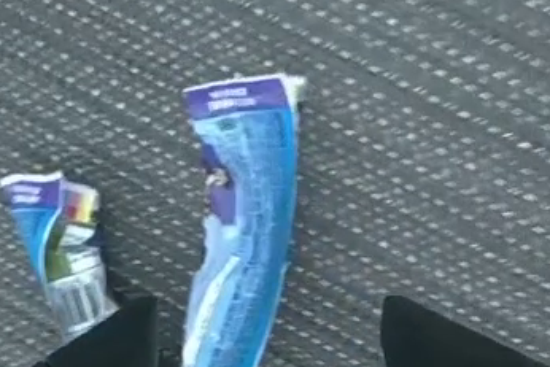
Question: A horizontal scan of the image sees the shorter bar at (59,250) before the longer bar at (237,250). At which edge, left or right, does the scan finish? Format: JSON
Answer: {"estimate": "right"}

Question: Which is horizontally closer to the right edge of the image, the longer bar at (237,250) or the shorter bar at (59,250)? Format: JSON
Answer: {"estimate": "the longer bar"}

